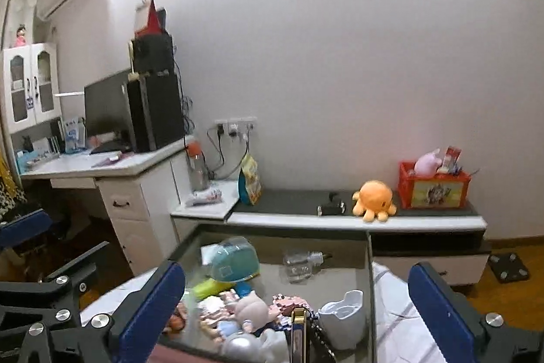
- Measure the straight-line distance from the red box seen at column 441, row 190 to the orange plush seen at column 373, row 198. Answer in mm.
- 339 mm
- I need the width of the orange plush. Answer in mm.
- 150 mm
